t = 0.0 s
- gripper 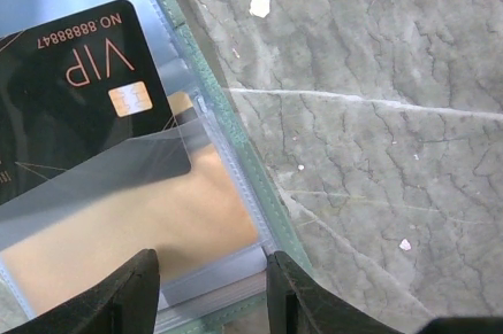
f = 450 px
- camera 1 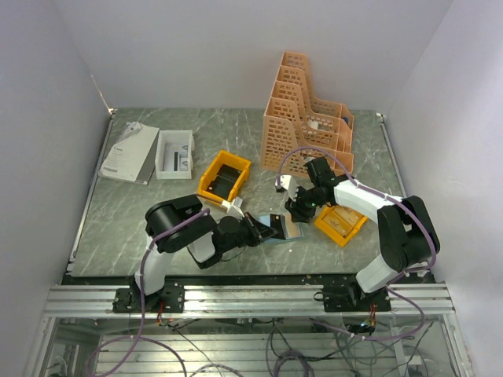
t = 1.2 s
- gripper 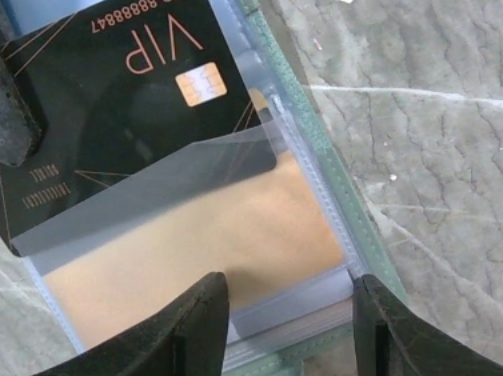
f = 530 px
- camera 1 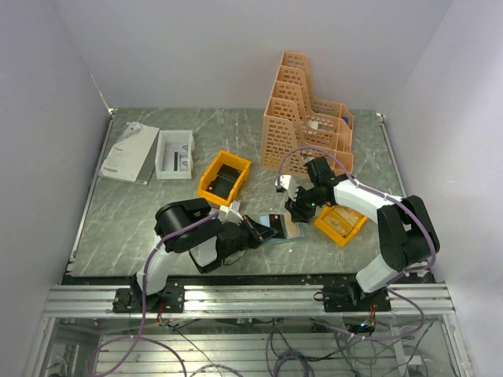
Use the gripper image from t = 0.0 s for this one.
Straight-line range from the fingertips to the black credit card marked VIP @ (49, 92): 7.2 cm.
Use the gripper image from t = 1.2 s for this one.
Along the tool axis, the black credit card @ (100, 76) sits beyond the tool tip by 2.7 cm.
